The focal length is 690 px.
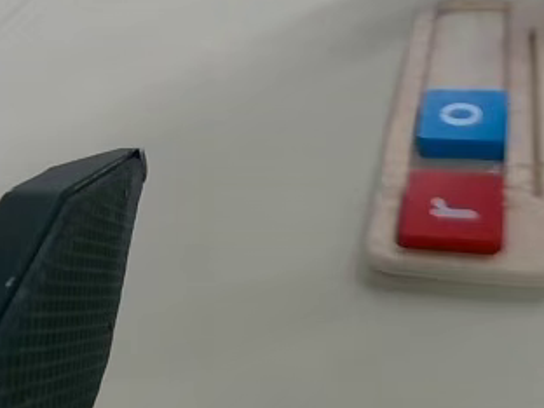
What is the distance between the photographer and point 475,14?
0.945ft

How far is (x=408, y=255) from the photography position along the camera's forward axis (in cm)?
19.8

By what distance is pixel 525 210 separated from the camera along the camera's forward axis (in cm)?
20.1

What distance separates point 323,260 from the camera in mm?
208

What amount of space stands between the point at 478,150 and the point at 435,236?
0.140 ft

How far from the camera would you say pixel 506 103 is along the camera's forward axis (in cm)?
22.9

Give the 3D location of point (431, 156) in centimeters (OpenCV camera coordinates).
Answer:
(5.3, -1.6, 22.6)

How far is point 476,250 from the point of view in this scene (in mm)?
192

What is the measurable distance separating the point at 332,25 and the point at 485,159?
0.120 meters

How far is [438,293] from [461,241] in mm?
16

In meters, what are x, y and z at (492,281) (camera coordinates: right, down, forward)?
(0.062, 0.022, 0.191)

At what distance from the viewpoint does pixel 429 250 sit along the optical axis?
197 millimetres

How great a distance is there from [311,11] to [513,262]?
181 mm

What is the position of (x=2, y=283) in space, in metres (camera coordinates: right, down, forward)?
(-0.025, 0.007, 0.067)

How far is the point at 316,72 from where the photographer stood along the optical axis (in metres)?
0.283

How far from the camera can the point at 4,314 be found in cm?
6.4
